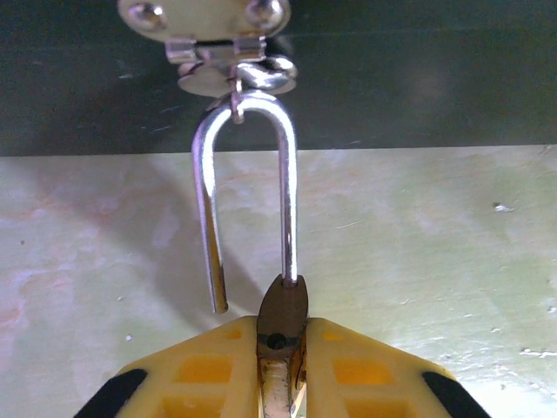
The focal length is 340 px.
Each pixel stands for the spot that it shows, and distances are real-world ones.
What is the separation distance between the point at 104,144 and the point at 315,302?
0.091 metres

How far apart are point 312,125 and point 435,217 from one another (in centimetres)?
5.4

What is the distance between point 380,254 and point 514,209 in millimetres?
48

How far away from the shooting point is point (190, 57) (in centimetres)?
6.0

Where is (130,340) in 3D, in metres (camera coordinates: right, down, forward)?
(-0.052, 0.046, 0.119)

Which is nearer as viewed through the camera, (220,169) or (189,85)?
(189,85)

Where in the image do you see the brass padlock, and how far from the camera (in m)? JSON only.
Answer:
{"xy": [283, 315], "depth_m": 0.086}

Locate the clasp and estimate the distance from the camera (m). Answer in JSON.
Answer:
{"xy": [228, 68], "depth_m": 0.065}

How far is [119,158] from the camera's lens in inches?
5.04

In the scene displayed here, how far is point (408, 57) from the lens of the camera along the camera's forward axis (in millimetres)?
72

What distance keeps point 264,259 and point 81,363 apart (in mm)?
74

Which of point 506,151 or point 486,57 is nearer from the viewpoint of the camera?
point 486,57

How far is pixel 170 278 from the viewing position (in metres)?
0.121

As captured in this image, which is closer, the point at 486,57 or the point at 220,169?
the point at 486,57

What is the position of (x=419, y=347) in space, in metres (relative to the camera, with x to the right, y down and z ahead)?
(0.046, 0.046, 0.112)

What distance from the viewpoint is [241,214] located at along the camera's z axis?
0.122 metres

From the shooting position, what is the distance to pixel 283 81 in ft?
0.245

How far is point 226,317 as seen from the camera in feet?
0.387

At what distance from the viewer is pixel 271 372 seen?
0.078 metres
